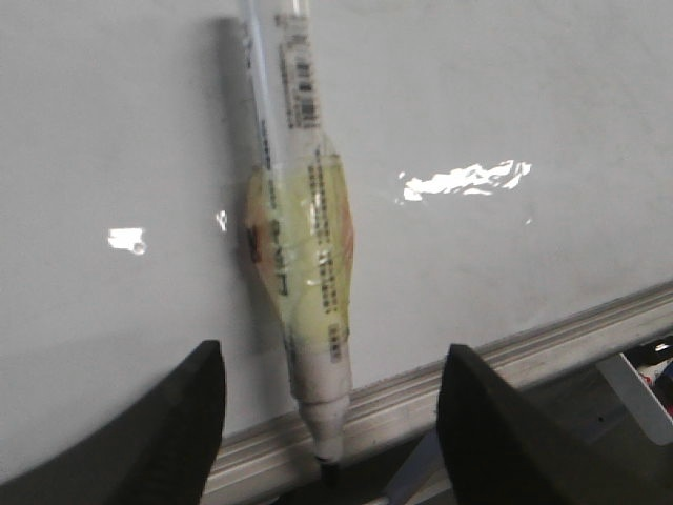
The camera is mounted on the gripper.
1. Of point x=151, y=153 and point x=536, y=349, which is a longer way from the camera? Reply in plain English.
point x=536, y=349
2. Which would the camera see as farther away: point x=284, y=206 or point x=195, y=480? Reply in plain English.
Point x=284, y=206 is deeper.
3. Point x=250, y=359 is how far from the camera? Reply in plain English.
Maybe 0.14 meters.
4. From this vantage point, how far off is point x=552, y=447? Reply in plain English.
Somewhere near 0.07 meters.
